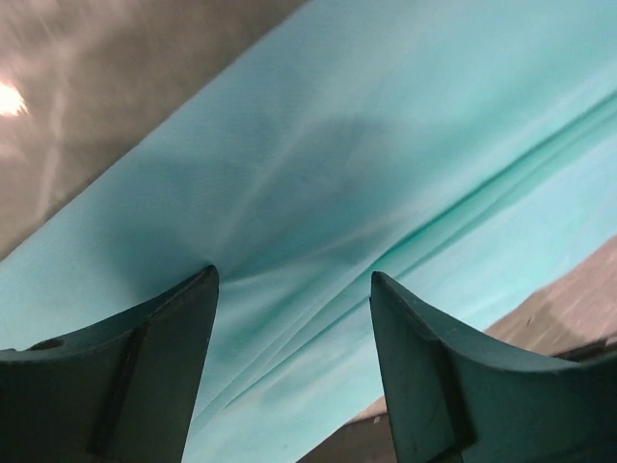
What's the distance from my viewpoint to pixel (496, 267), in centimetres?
Around 23.7cm.
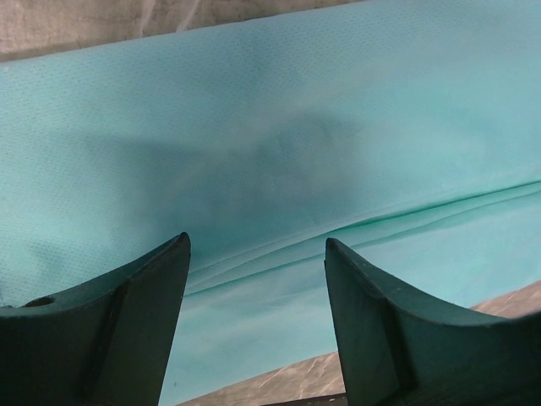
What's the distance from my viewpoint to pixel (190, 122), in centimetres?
Around 13.4cm.
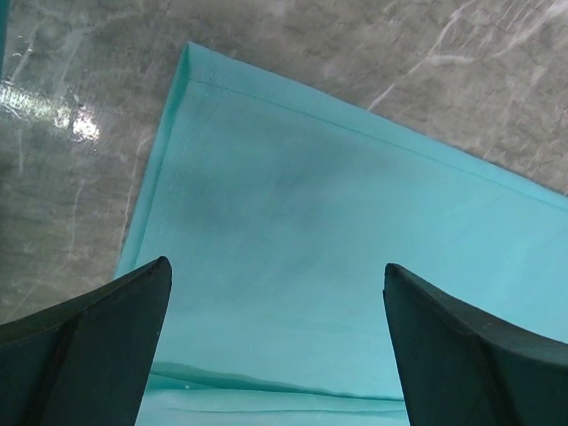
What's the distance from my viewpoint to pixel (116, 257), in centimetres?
Around 20.8cm.
